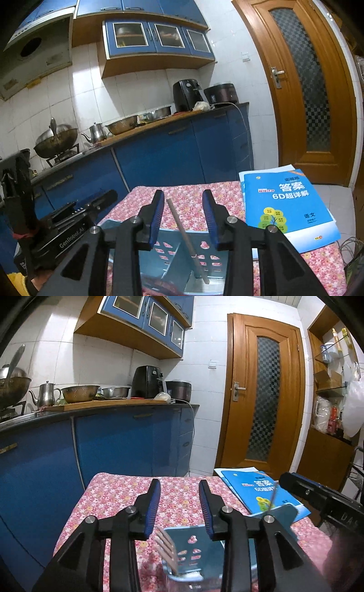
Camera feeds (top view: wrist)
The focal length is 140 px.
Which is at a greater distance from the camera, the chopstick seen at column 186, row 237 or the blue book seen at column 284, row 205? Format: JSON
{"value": "blue book"}
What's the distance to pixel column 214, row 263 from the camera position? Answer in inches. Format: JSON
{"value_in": 5.8}
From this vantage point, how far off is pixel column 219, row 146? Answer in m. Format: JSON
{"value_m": 0.972}
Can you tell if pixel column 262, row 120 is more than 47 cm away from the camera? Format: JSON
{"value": true}
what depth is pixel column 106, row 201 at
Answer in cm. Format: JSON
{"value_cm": 15.4}
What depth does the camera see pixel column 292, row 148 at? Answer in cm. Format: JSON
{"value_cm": 90.8}
